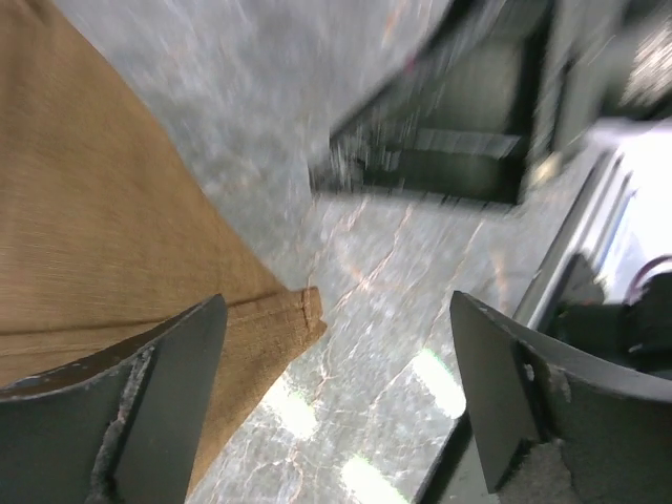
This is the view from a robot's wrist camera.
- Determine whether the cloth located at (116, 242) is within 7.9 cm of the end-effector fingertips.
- No.
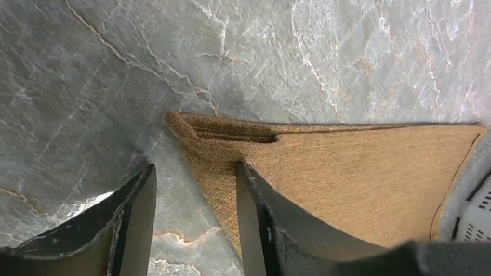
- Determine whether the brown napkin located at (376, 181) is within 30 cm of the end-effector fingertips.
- Yes.
